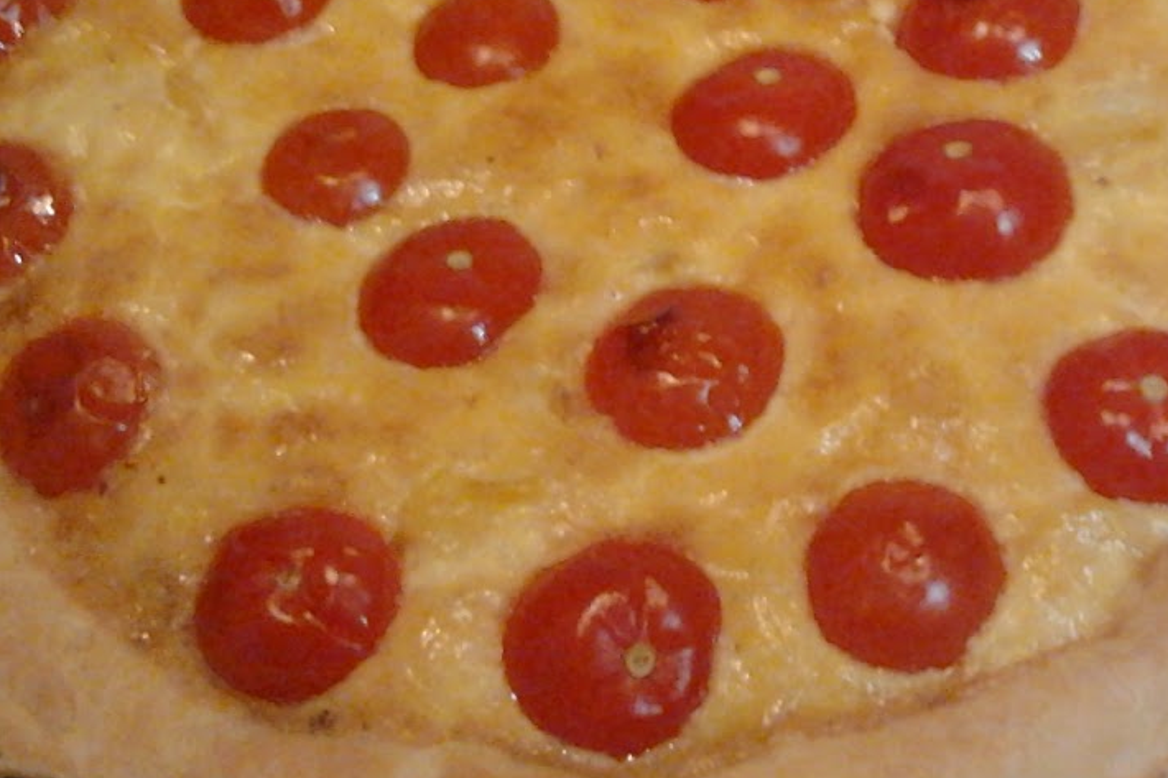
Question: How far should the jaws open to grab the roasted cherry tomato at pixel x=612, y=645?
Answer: approximately 3.0 cm

